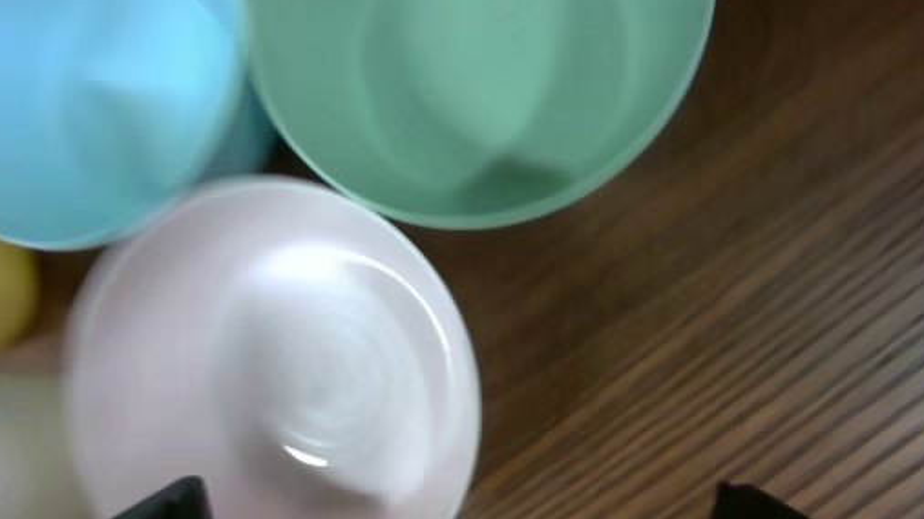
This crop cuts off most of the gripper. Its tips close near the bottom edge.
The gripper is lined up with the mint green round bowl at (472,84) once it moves 0.2 cm to the left and 5.2 cm up.
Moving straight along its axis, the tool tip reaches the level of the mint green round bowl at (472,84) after 13.2 cm.
